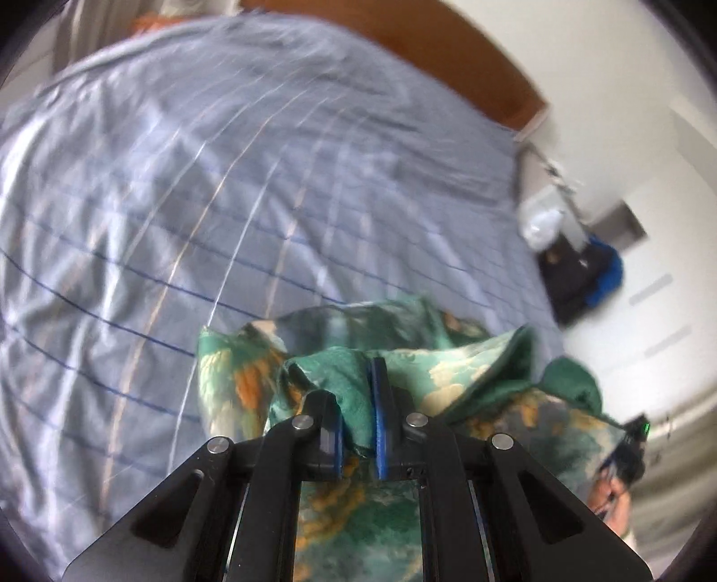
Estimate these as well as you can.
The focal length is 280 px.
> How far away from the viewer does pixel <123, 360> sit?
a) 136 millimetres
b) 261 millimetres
a
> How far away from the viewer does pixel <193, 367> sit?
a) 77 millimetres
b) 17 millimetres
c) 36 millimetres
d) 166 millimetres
d
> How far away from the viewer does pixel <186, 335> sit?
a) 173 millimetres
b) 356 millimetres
a
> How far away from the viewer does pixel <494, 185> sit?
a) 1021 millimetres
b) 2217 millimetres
a
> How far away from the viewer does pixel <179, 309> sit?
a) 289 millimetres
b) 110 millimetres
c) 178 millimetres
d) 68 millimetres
c
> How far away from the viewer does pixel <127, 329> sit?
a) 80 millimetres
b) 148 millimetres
b
